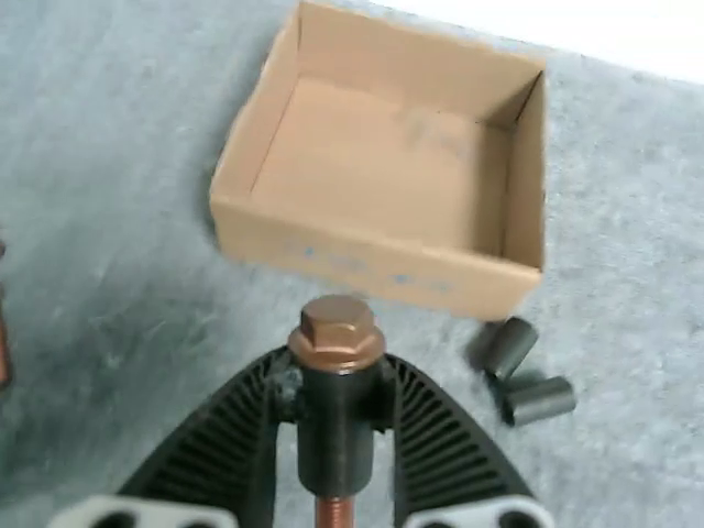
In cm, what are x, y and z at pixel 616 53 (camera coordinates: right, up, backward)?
(20.3, 16.9, -39.9)

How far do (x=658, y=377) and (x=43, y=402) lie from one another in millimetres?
303

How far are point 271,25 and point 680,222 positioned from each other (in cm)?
31.3

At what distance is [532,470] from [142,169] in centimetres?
26.0

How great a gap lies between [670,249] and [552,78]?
0.156 meters

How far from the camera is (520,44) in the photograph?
40.1 cm

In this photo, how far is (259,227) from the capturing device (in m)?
0.233

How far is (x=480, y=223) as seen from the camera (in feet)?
0.978

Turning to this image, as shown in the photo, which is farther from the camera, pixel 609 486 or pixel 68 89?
pixel 68 89

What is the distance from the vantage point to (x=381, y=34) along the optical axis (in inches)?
11.92

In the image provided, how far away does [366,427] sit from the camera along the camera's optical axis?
109 mm

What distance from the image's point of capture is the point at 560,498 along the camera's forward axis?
230 mm

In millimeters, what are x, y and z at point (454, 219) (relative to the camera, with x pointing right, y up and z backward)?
(55, 27, -297)

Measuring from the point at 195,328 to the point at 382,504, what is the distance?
0.391 feet

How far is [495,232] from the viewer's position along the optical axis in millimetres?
296

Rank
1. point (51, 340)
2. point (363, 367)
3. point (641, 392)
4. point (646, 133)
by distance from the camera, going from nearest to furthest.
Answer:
1. point (363, 367)
2. point (51, 340)
3. point (641, 392)
4. point (646, 133)

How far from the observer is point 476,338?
26.4cm

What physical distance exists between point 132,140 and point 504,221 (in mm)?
226

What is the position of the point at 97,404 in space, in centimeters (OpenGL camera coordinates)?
(-11.7, -6.2, -21.9)

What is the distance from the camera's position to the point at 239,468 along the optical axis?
0.083 metres

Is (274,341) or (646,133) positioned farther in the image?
(646,133)

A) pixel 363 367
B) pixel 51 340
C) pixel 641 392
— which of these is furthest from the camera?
pixel 641 392
